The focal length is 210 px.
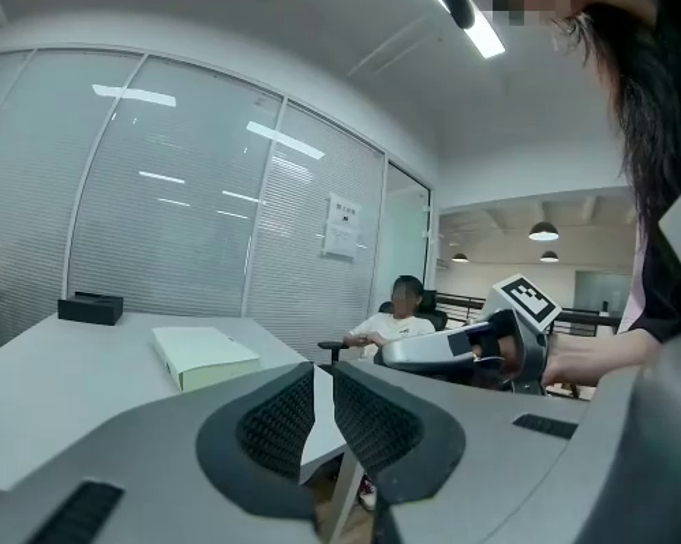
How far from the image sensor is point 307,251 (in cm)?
139.9

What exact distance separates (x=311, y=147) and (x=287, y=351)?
1354 mm

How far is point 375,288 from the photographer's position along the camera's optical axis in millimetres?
1833

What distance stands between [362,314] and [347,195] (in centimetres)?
98.9

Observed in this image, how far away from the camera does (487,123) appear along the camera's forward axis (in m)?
1.90

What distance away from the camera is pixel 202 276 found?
100.2 centimetres

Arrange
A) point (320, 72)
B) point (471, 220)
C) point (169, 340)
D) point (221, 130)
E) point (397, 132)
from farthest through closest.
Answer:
point (471, 220) > point (397, 132) > point (320, 72) > point (221, 130) > point (169, 340)

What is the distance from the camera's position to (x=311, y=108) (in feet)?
4.22

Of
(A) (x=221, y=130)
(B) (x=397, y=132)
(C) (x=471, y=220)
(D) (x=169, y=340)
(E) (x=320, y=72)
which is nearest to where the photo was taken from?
(D) (x=169, y=340)

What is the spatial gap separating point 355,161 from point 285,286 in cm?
117.0

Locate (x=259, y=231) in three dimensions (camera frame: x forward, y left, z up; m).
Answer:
(1.188, 0.491, 0.251)

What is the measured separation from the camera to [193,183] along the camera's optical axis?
923mm

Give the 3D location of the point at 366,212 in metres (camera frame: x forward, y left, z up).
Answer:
(1.696, -0.222, 0.504)

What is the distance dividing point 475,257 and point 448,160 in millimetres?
4585

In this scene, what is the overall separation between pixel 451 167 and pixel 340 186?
174.2cm

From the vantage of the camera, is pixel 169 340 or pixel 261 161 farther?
pixel 261 161

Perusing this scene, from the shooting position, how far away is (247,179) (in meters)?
1.11

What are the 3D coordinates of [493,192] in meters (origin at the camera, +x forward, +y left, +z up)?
(1.905, -1.664, 0.831)

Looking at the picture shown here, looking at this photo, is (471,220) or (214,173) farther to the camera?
(471,220)

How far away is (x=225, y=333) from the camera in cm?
80.7

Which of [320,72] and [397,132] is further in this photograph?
[397,132]

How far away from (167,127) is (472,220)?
6348 mm

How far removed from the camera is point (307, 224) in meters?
1.38
